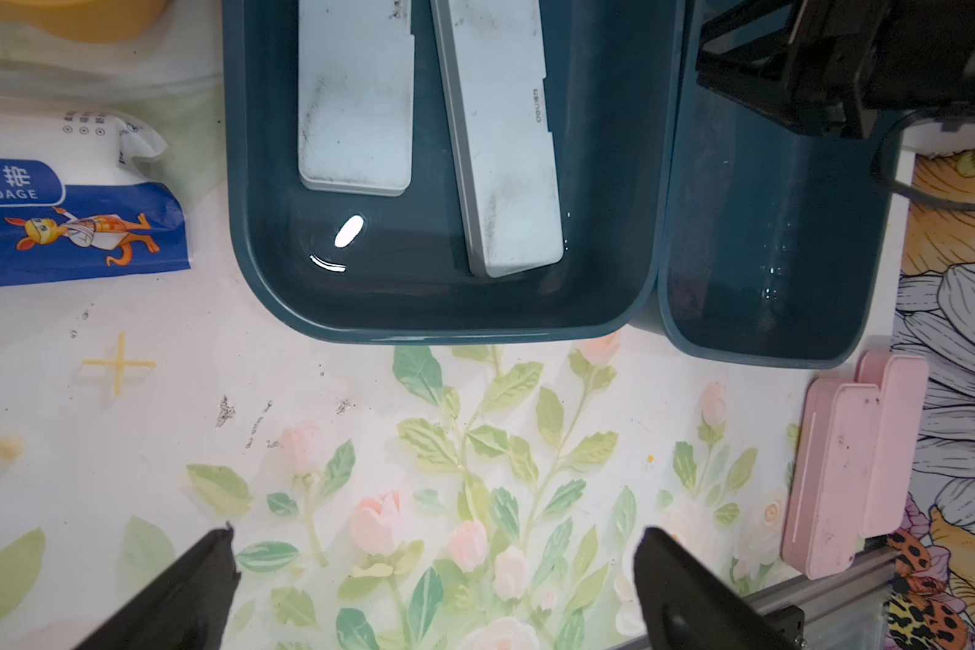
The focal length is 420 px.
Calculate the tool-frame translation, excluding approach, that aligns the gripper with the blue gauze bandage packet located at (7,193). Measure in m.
0.185 m to the left and 0.053 m up.
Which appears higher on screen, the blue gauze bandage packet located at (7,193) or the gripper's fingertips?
The blue gauze bandage packet located at (7,193).
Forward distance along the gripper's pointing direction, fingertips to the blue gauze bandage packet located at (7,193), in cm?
11.9 cm.
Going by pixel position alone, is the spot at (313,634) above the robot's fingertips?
No.
